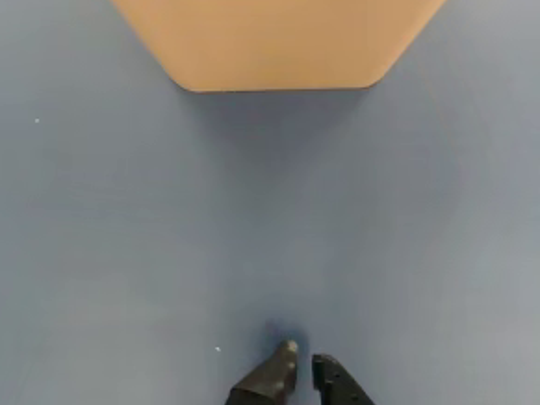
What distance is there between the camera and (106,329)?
0.155 meters

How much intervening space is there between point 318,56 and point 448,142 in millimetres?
60

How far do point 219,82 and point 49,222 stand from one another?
2.95 inches

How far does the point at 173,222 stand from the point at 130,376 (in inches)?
2.17

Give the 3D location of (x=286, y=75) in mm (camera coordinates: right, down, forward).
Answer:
(5, -38, 145)

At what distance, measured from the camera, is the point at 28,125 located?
0.162 meters

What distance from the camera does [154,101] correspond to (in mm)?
162

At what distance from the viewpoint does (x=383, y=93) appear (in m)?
0.162

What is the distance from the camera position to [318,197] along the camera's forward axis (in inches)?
6.22

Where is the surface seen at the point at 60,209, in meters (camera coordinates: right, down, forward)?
(-0.072, 0.003, 0.159)

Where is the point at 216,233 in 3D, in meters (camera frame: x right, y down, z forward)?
(-0.018, 0.011, 0.157)

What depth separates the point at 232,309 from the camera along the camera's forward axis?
0.154 meters

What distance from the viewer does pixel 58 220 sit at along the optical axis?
159 mm

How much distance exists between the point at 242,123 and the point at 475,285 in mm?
98

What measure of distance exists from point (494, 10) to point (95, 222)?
15.5cm

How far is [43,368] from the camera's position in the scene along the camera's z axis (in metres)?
0.154

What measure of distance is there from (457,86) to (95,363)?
157 millimetres

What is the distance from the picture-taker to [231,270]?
0.512ft
